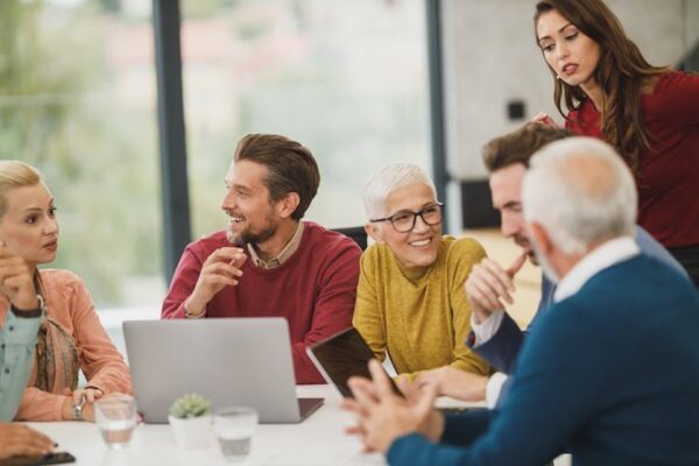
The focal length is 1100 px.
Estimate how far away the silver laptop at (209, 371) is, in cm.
218.4
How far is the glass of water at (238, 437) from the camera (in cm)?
194.6
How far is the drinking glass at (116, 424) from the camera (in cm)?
207.2
